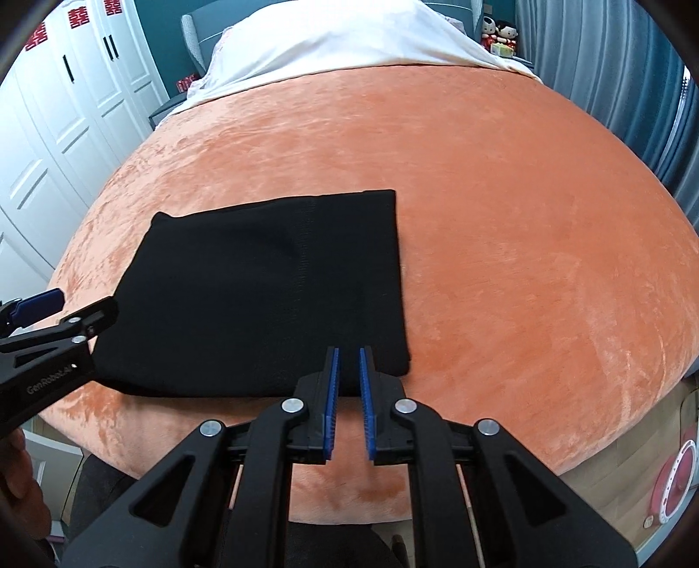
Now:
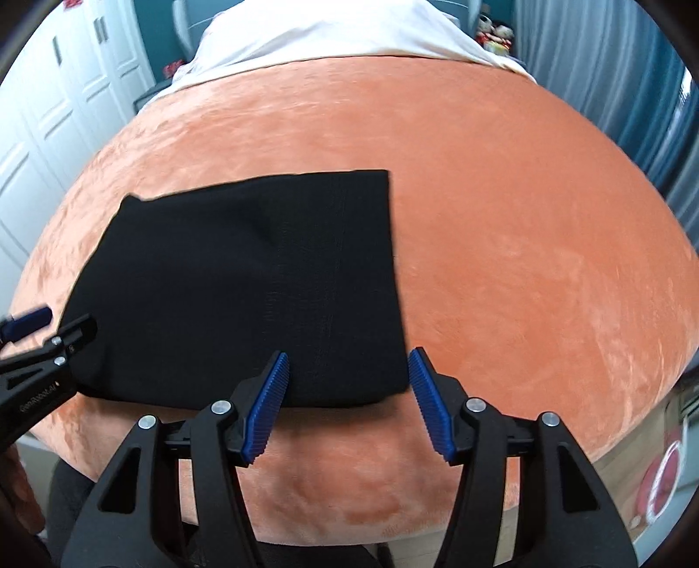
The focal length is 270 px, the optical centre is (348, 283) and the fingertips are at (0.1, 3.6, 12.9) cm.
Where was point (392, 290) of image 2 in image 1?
[398, 296]
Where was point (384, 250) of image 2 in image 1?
[390, 261]
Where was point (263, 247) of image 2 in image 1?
[288, 265]
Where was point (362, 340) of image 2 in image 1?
[371, 341]
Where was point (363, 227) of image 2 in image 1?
[372, 244]
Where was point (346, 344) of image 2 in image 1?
[358, 345]
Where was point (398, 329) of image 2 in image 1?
[401, 329]
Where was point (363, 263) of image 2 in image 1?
[373, 276]
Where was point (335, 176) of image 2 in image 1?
[348, 196]
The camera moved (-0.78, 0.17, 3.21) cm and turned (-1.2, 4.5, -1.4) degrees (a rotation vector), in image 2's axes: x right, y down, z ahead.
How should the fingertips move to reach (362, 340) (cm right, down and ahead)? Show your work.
In image 1: (371, 341)
Lens distortion: too large to triangulate
Estimated depth ≈ 14.0 cm
Right of the camera = (x - centre x) · depth / focal length = (362 - 348) · 14.0 / 270 = 0.7 cm
Down from the camera = (y - centre y) · depth / focal length = (340 - 283) · 14.0 / 270 = 3.0 cm
From the fingertips = (right, down, depth) - fingertips = (0.7, 3.0, 14.0) - (0.1, 3.6, 12.9) = (0.6, -0.6, 1.1) cm
If I closed now, would that point be between the fingertips? maybe
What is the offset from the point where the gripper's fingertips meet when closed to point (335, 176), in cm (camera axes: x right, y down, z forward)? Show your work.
In image 1: (348, 196)
Lens distortion: too large to triangulate
Estimated depth ≈ 19.6 cm
Right of the camera ≈ -1.0 cm
Down from the camera ≈ -8.2 cm
From the fingertips = (right, down, depth) - fingertips = (-1.0, -8.2, 19.6) - (0.1, 3.6, 12.9) = (-1.1, -11.8, 6.7) cm
If I closed now, would that point be between the fingertips? no
